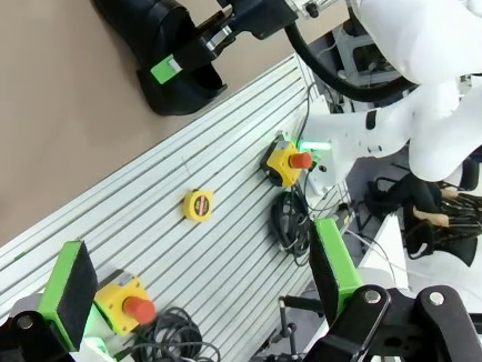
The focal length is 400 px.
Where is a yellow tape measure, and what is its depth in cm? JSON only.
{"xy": [196, 204], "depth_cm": 75.0}
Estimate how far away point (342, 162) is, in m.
0.969
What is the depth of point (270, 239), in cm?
91.9
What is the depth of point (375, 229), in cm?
293.6
